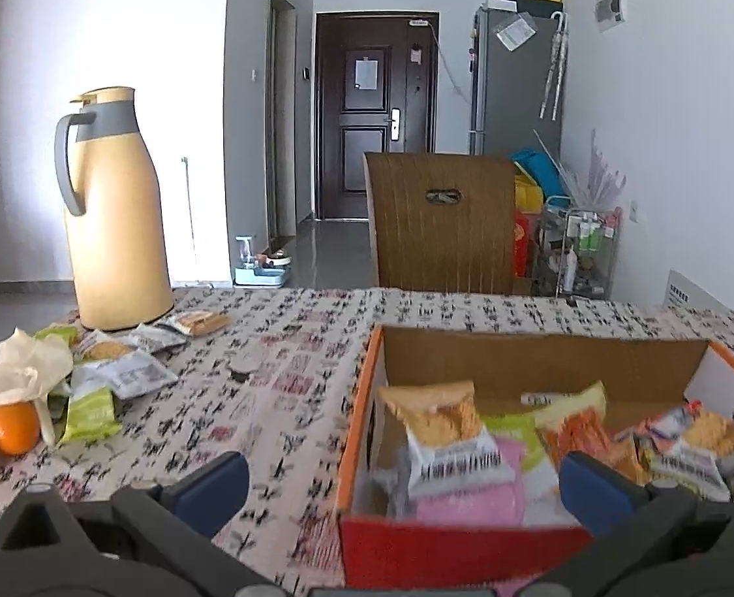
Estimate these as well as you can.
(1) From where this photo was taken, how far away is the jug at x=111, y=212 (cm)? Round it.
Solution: 54
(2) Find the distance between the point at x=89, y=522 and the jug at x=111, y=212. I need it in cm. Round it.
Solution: 55
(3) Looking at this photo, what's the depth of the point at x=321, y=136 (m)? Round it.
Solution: 4.61
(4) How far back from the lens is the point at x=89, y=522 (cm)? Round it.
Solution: 8
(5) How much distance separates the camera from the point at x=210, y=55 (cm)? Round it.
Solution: 241
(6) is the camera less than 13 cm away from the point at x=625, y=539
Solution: Yes
